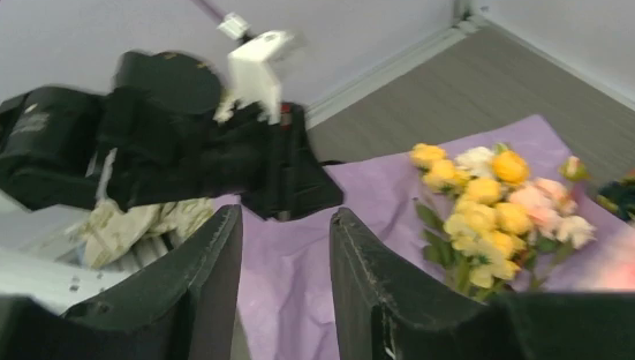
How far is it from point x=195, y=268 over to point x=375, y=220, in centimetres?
Roughly 63.0 centimetres.
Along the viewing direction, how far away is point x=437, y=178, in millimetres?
Roughly 722 millimetres.
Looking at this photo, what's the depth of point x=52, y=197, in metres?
Roughly 0.334 metres.
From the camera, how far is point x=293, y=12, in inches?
Roughly 31.9 inches.
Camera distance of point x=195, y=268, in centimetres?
Roughly 9.4 centimetres.
